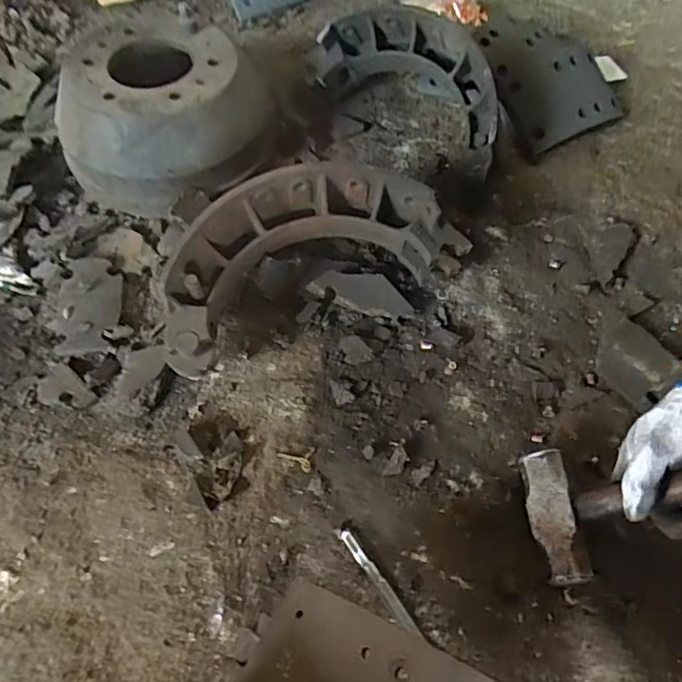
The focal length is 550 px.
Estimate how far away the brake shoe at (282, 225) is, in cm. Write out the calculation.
Edges: (166, 361), (464, 236)
Actual size across the view ≈ 37.7 cm
Size in pixels = √((464 − 166)² + (361 − 236)²) = 323 px
Distance from the camera = focal length × actual size / size in pixels = 550 × 37.7 / 323 = 64.2 cm
